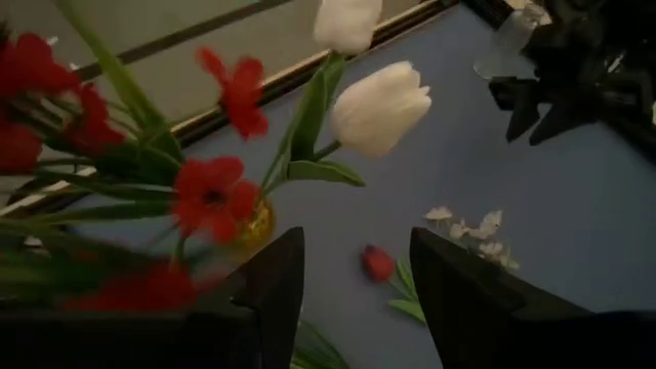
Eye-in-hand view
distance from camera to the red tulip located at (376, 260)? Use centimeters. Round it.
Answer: 41 cm
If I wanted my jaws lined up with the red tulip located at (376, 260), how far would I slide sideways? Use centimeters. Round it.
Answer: right: 5 cm
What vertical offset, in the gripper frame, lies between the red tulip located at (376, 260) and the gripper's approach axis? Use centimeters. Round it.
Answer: down: 17 cm
